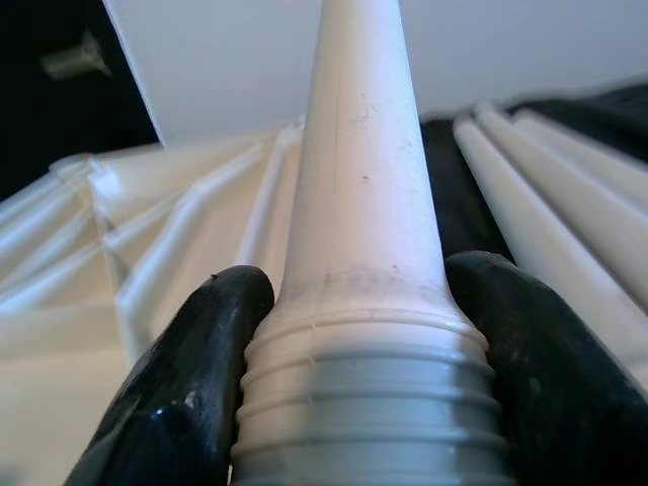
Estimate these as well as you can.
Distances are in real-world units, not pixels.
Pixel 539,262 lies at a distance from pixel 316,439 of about 169 mm.
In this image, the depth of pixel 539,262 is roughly 190 mm.
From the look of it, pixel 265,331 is 69 mm from the camera.
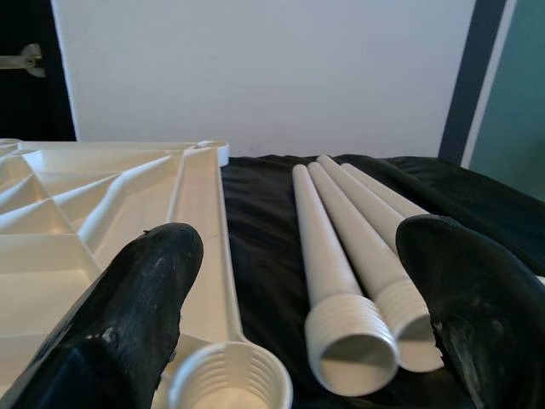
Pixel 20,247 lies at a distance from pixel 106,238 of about 60 mm.
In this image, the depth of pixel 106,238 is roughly 301 mm.
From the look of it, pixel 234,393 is 155 mm from the camera.
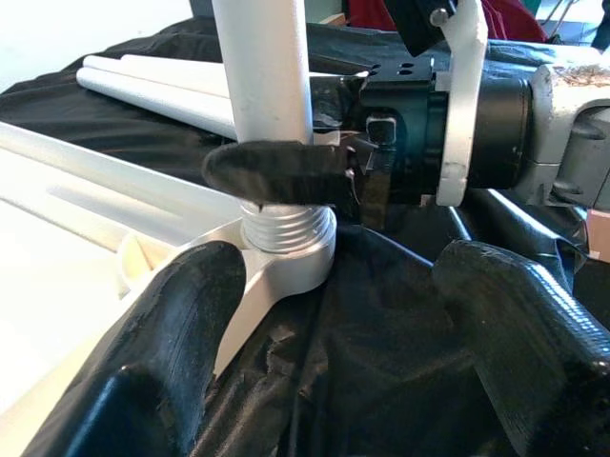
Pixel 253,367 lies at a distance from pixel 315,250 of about 59 mm.
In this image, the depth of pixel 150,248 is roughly 205 mm.
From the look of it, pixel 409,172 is 161 mm from the camera.
